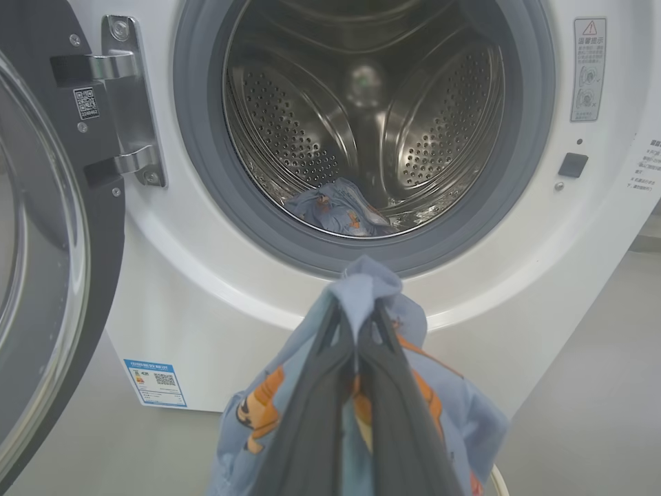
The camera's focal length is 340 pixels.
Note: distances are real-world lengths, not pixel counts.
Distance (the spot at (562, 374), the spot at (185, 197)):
0.746 metres
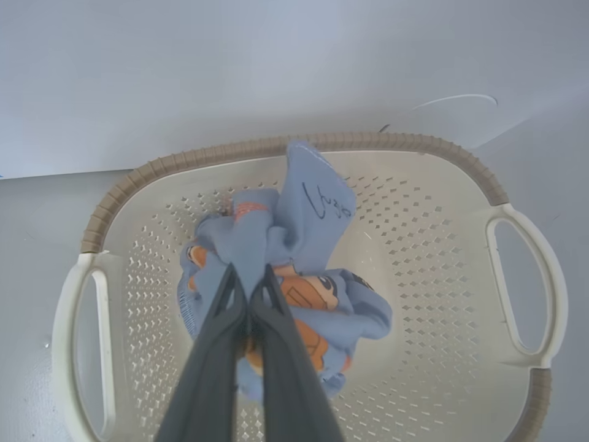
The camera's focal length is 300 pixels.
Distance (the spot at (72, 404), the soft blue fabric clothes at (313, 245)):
0.131 metres
